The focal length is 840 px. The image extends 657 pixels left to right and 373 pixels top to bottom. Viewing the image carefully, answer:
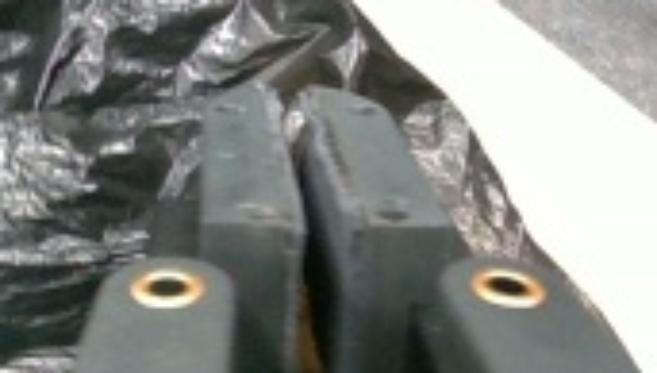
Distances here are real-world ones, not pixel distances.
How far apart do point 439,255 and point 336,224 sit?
1.0 cm

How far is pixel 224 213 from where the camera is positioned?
8.0 cm

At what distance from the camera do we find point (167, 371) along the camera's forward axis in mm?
61

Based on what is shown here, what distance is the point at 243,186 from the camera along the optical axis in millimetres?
86

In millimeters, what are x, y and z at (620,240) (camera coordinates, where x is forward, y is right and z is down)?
(502, 161, 28)

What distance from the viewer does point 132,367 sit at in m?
0.061

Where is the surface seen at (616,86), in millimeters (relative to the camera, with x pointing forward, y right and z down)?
(1528, 495, -179)

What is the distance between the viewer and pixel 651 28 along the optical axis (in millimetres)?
1638

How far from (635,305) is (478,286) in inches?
16.91

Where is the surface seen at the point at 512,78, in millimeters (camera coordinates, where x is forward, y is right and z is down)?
(586, 123, -74)

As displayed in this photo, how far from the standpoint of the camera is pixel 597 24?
163.2cm

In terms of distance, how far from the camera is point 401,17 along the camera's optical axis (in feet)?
2.039

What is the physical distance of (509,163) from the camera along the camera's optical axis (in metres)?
0.534

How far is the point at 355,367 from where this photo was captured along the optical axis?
83 mm
